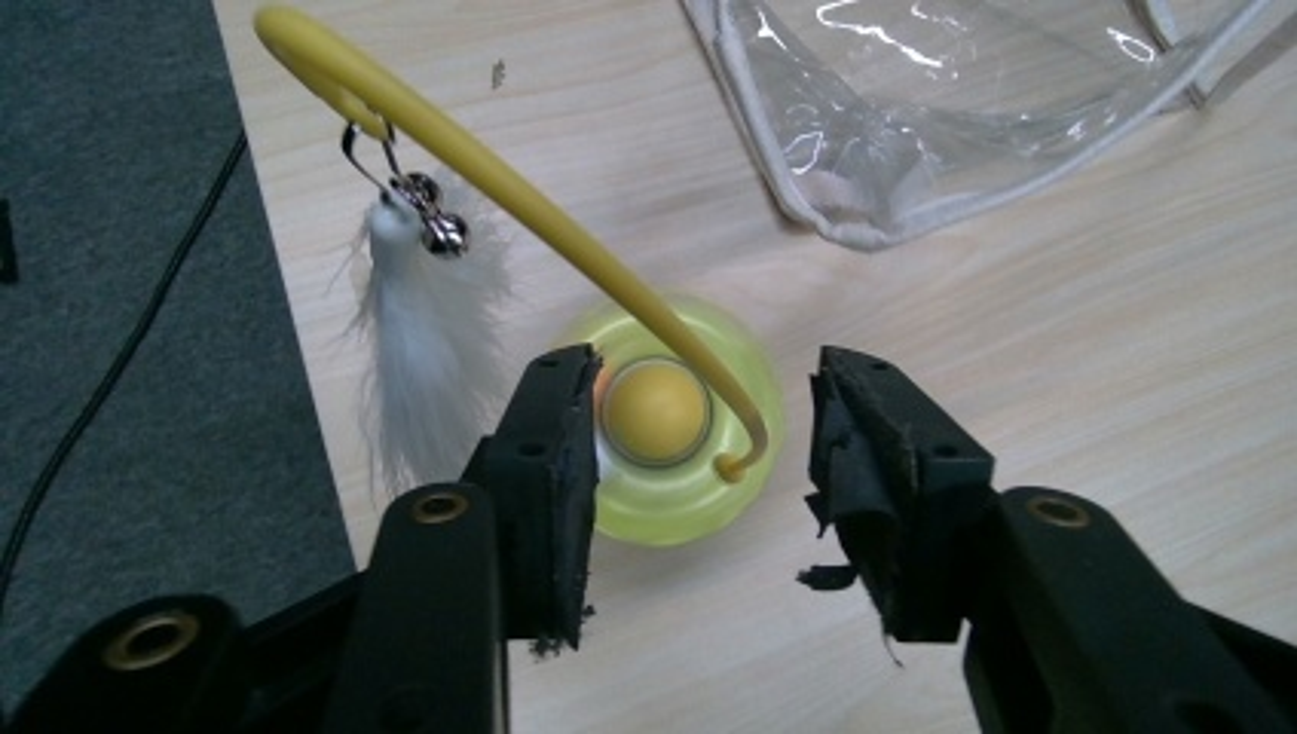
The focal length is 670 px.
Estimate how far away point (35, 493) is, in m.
0.814
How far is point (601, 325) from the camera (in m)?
0.231
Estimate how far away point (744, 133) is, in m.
0.312
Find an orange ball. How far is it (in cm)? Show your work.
Location: (656, 411)
Edges: (656, 359), (656, 466)
Span in the image = 466 - 359 = 107 px
Real span ~ 3.5 cm
Depth = focal length * real span / span in the image = 670 * 3.5 / 107 = 21.9 cm
